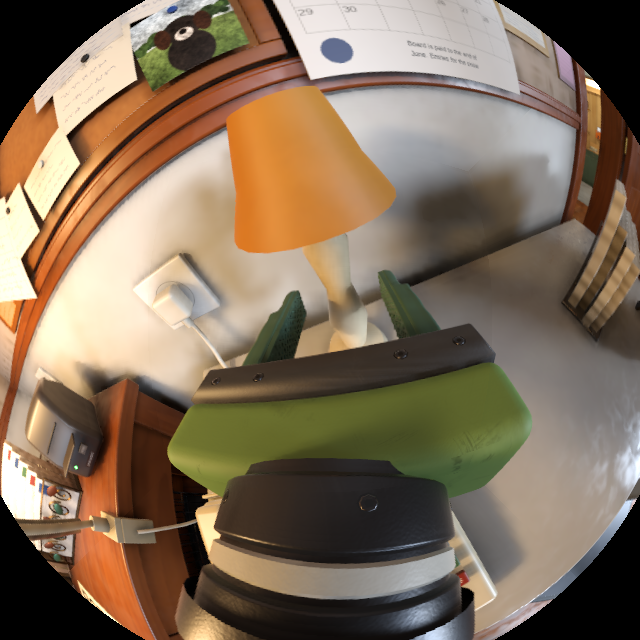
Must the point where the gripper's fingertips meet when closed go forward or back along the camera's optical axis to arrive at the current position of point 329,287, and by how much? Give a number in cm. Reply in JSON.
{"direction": "back", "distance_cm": 2.5}

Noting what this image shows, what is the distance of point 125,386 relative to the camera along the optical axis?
0.856 ft

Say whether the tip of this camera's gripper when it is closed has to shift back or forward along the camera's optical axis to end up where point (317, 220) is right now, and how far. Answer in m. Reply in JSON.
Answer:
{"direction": "back", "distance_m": 0.102}

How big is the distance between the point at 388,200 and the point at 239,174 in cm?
7.1

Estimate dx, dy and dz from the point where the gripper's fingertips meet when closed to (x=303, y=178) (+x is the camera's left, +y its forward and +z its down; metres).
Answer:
(0.024, -0.108, -0.034)

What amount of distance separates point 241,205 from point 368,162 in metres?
0.065

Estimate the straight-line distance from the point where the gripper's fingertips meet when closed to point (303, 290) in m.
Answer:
0.100

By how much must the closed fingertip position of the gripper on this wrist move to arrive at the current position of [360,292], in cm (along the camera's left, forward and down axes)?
(-3.9, 12.0, -1.6)

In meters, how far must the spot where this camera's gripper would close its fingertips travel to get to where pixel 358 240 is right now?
0.094

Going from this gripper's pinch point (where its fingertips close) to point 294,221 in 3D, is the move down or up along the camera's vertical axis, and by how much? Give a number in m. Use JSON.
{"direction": "up", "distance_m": 0.018}

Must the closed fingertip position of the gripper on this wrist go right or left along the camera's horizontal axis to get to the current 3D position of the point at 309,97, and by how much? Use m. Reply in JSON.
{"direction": "left", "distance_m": 0.022}

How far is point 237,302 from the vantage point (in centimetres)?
26.1

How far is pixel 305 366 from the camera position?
0.075m

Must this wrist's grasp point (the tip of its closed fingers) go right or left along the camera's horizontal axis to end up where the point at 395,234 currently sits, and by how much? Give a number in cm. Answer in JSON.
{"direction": "right", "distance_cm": 7.5}

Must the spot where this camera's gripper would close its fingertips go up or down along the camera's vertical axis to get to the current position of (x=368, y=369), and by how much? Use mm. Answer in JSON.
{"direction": "down", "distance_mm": 38}

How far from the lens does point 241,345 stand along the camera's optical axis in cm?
32.0

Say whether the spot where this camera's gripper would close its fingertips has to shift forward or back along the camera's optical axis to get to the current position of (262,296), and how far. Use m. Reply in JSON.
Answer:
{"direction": "forward", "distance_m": 0.081}

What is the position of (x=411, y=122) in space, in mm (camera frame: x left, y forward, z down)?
(-92, 143, -199)

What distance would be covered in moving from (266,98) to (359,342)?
20.2 cm

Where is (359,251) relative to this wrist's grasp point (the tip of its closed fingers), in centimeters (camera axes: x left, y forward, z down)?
(-3.0, 6.9, -6.0)
